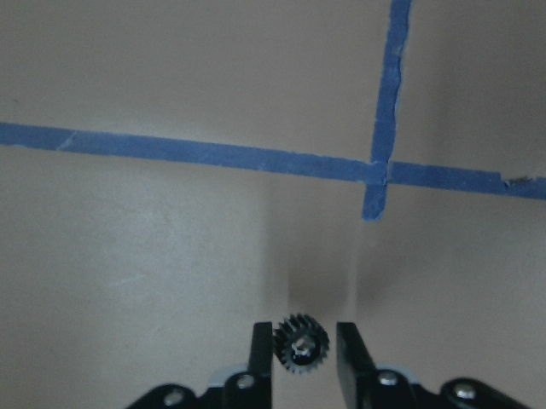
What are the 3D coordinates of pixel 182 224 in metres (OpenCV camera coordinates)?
(-0.042, 0.009, 0.181)

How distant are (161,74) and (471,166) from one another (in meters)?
0.144

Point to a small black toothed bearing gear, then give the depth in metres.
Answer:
(300, 345), 0.168 metres

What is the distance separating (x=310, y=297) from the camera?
0.185 metres

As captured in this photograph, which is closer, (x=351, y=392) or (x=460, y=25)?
(x=351, y=392)

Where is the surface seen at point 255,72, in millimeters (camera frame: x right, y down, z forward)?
(-8, -58, 174)

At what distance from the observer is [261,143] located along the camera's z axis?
178mm

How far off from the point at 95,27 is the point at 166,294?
0.123 meters

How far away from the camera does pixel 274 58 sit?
17.4 cm

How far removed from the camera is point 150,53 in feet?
0.569

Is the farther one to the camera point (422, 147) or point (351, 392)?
point (422, 147)

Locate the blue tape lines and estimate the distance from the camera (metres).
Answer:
(380, 170), 0.178 metres

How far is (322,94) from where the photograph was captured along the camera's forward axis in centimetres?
17.5

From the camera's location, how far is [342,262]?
0.183 m

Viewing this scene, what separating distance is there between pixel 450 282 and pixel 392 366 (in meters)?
0.048

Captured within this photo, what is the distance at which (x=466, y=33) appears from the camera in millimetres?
172

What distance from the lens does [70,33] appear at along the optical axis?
0.173 m

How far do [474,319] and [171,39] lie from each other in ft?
0.616
